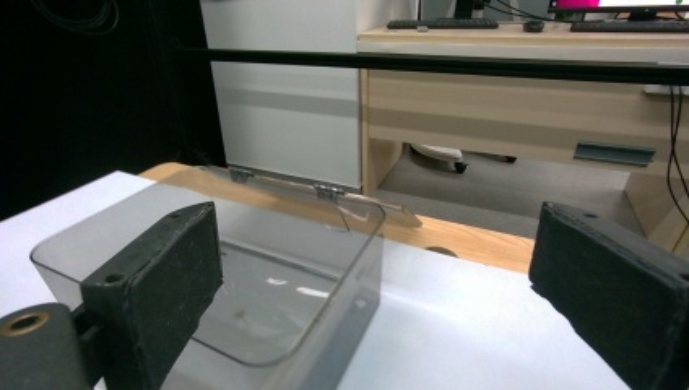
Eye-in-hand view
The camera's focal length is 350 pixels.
Input: What's the straight distance from the point at (x=616, y=26) over to the wooden desk @ (x=519, y=90)?
Output: The point at (x=616, y=26) and the wooden desk @ (x=519, y=90) are 34.7cm apart.
Input: How far away does the point at (x=327, y=299) sit from the point where this was shot?
Output: Measured from the camera, the point at (x=327, y=299) is 21.0cm away.
Input: For this image, determine the depth of the point at (x=616, y=26).
Output: The depth of the point at (x=616, y=26) is 113.1cm.
